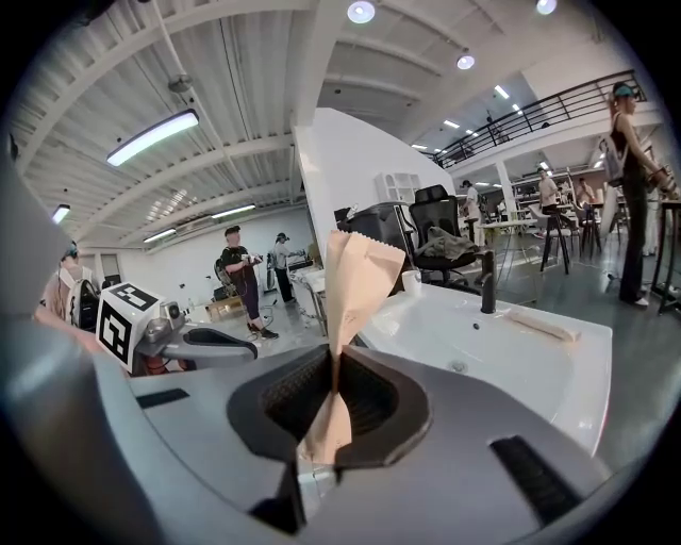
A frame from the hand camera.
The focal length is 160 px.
Q1. Distance between point <347, 146> and point <289, 386> please
I need it in meters. Return JSON.
A1. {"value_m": 3.53}

Q2. is point <347, 146> closer than 6 meters to the camera
Return JSON.
A2. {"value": true}

Q3. Point <360, 183> from point <264, 130>, distance, in meters? Return JSON.
A3. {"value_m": 1.82}

Q4. I want to know how far point <427, 224> is from the camera. I need it in meters. Return JSON.
A4. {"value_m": 1.57}

Q5. Give me the range from the camera to point <264, 130>. I need it in meters. Return JSON.
A5. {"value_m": 1.75}

Q6. How far is point <313, 286> from where the picture was taken, in meters? Return JSON.
A6. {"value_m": 1.17}

